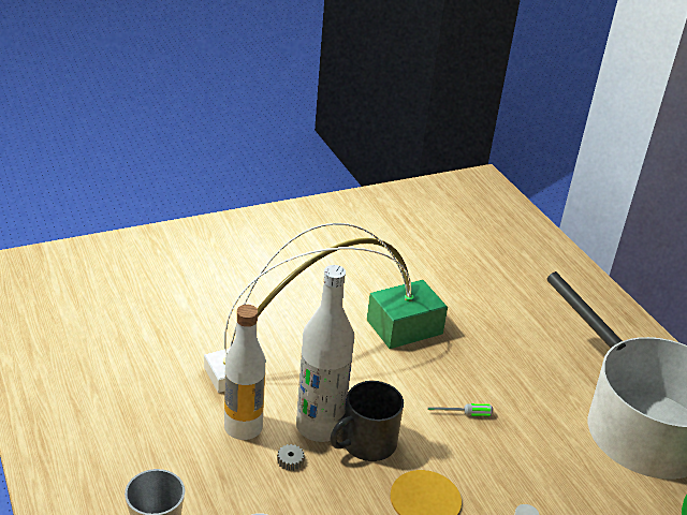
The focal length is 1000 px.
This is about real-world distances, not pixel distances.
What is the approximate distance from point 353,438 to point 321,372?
0.12 m

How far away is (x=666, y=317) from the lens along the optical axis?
2811 millimetres

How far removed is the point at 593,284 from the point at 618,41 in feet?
2.48

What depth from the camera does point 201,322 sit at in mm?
1738

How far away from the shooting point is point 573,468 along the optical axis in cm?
153.6

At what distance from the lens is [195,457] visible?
1487 mm

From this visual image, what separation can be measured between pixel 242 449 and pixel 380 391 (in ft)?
0.75

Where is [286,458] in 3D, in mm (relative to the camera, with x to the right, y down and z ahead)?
(-85, 299, 1481)

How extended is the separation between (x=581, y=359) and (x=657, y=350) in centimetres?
14.7

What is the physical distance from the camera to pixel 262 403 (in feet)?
4.94

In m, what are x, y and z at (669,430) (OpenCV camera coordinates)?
(0.476, 0.253, 1.473)

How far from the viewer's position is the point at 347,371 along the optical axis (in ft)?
4.82

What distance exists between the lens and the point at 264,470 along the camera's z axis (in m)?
1.48

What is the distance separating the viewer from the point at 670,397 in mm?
1673

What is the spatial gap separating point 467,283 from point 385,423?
1.636 feet

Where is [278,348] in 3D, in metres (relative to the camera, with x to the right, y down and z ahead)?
(-0.111, 0.155, 1.700)

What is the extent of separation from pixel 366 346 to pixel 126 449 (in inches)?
17.95

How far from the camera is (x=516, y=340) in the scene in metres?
1.77
